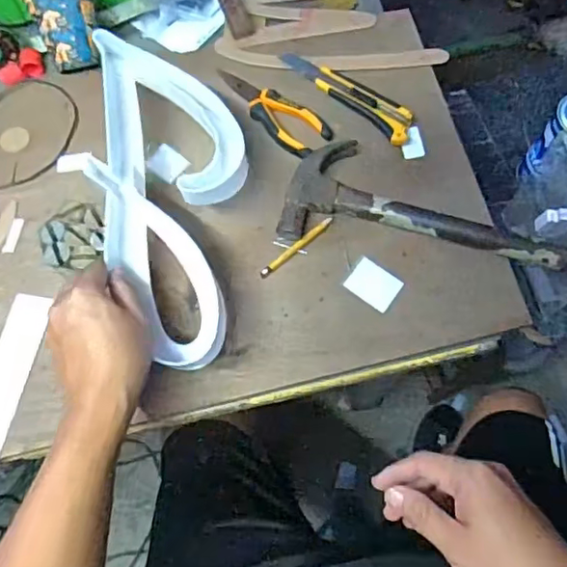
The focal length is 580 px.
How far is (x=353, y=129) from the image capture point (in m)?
0.643

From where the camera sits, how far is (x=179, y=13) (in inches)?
28.31

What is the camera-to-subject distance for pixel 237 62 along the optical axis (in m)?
0.672

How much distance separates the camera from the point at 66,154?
654 mm

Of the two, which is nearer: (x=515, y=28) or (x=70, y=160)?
(x=70, y=160)

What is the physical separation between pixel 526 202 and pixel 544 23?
3.094 ft

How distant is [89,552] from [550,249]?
473 mm

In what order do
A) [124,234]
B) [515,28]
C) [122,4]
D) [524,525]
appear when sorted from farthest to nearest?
1. [515,28]
2. [122,4]
3. [124,234]
4. [524,525]

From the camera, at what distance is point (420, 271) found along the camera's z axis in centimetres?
59.5

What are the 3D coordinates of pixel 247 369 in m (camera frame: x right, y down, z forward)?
(-0.034, 0.083, 0.582)

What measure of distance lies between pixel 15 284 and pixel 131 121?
20.7 centimetres

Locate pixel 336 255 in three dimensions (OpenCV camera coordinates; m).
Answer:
(0.055, -0.030, 0.609)

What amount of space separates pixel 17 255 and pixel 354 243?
35.3cm

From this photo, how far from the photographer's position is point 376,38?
680 millimetres

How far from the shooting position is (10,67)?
0.702 metres

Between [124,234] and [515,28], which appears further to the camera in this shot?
[515,28]

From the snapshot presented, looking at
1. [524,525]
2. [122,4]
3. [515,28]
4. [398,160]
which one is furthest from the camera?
[515,28]

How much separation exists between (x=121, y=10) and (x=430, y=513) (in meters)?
0.659

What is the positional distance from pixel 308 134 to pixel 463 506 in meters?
0.401

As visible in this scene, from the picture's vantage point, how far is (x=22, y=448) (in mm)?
565

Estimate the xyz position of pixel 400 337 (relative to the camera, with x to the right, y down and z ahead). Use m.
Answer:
(0.119, 0.053, 0.592)

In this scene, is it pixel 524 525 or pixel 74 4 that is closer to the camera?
pixel 524 525

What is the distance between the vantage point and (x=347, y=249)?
0.609 meters
